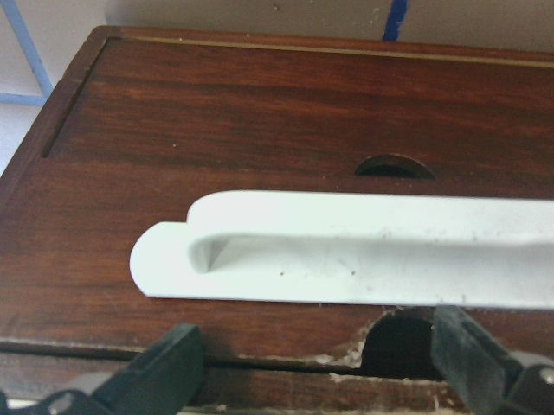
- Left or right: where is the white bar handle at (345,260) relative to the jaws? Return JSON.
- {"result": "right"}
